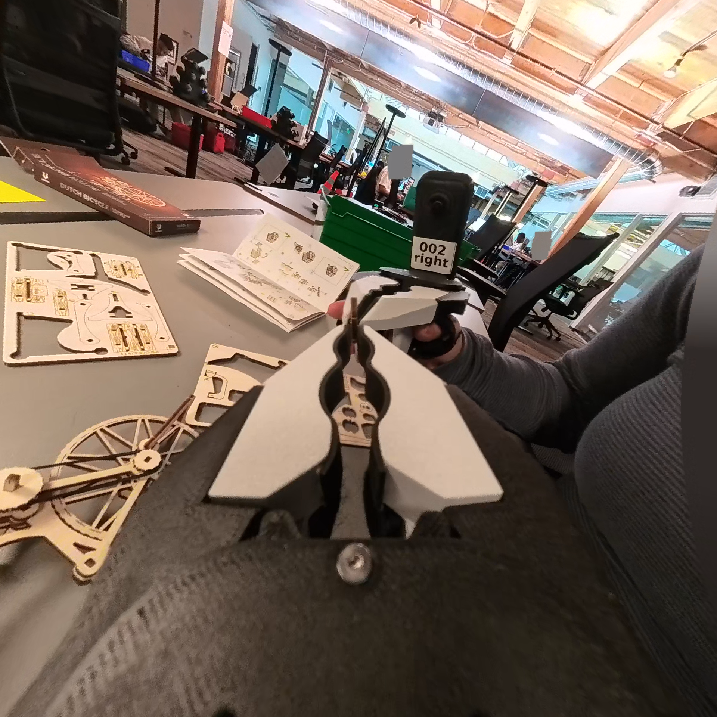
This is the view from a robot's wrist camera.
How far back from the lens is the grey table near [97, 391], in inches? 7.3 in
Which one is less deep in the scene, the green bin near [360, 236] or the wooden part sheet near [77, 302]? the wooden part sheet
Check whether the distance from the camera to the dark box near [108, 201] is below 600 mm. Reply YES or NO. YES
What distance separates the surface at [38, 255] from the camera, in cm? 26.4 cm
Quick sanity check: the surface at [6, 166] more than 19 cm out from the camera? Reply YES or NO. YES
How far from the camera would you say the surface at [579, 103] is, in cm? 455.0 cm
